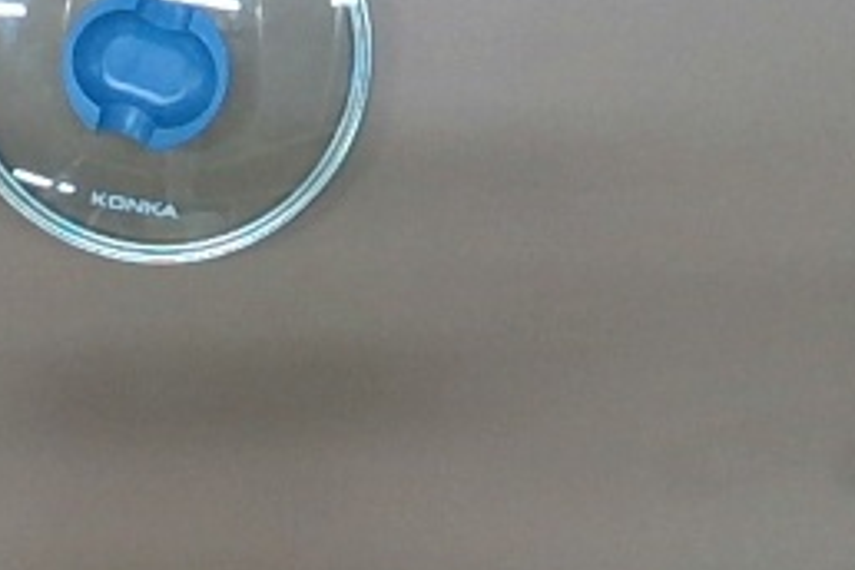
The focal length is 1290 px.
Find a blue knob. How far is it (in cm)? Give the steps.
Location: (144, 51)
Edge pixels: (72, 38), (223, 98)
Apparent size = sqrt((223 - 72)**2 + (98 - 38)**2) = 162 px
True size ~ 6.0 cm
Distance from the camera = focal length * true size / apparent size = 1290 * 6.0 / 162 = 47.8 cm
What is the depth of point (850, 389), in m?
0.55
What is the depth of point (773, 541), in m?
0.57
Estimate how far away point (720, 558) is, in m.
0.57
